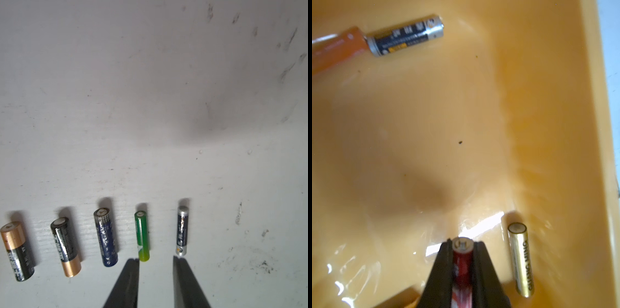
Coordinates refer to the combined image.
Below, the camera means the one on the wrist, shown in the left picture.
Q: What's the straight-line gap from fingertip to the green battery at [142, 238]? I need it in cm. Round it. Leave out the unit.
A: 6
